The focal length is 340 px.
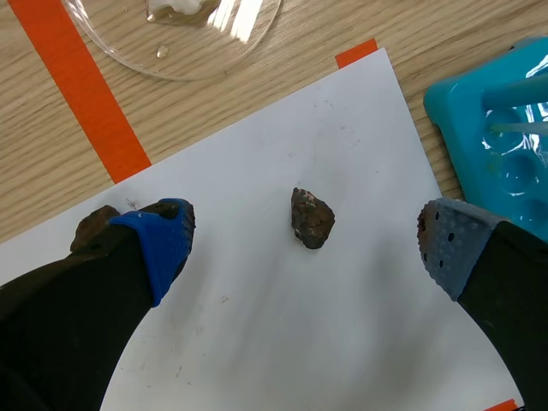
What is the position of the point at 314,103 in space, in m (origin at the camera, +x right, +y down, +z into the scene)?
(0.017, -0.049, 0.153)

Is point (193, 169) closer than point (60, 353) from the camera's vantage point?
No

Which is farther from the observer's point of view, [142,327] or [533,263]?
[142,327]

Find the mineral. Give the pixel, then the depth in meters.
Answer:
[312, 218], 0.145 meters

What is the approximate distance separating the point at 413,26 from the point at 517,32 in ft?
0.158

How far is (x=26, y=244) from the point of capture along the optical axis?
161 millimetres

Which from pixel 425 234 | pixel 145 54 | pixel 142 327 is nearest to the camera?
pixel 425 234

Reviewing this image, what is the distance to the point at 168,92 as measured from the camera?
0.491 feet

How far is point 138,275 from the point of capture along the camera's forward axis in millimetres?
91

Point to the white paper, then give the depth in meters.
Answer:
(282, 342), 0.175 meters

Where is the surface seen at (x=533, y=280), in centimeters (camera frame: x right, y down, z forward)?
(5.5, 1.5, 7.1)

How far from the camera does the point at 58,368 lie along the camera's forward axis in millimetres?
65

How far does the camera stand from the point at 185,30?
0.145 metres

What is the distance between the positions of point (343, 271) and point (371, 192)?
1.63 inches

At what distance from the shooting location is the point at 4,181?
155 mm

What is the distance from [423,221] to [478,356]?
0.385 ft

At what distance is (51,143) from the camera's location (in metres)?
0.152

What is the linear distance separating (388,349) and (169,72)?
0.175m

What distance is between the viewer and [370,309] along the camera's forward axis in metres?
0.173
